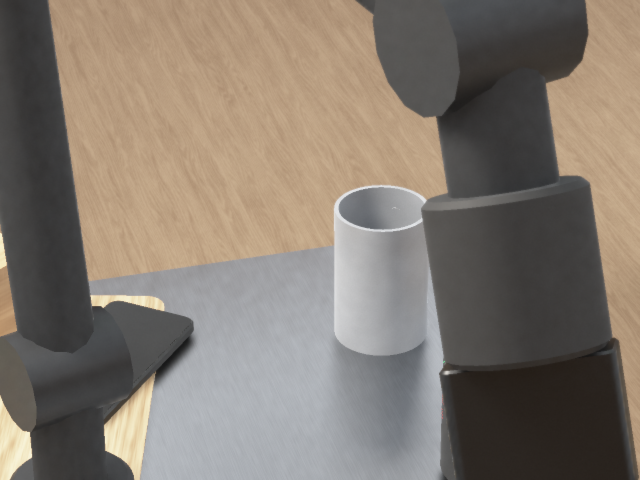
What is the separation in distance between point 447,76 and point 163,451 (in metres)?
0.660

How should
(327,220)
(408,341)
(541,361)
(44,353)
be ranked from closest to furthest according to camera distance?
(541,361)
(44,353)
(408,341)
(327,220)

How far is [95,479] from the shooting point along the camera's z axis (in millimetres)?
1384

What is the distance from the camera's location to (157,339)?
159.8 centimetres

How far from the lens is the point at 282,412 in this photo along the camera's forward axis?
1534mm

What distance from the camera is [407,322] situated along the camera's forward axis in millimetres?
1589

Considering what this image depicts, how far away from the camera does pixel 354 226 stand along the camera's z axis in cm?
155.1

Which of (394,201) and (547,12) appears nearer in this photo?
(547,12)

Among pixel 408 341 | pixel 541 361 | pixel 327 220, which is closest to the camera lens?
pixel 541 361

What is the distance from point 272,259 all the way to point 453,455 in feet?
2.627

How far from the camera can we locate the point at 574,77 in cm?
383.5

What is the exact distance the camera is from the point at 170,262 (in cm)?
328.1

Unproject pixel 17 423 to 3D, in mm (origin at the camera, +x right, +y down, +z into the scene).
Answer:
(-191, 116, 1358)

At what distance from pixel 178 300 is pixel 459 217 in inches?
31.00

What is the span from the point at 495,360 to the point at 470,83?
11.6 cm

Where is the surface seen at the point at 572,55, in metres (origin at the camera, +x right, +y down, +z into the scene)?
(0.107, -0.078, 0.916)

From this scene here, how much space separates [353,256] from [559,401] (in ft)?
2.149

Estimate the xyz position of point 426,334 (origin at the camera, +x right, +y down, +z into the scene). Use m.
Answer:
(0.080, 0.071, 1.621)

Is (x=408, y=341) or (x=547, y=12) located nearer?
(x=547, y=12)

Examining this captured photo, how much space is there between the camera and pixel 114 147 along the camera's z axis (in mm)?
3610

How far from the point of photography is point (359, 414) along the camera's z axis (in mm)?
1531

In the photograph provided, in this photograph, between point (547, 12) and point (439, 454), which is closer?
point (547, 12)

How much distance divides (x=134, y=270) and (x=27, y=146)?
1989 millimetres
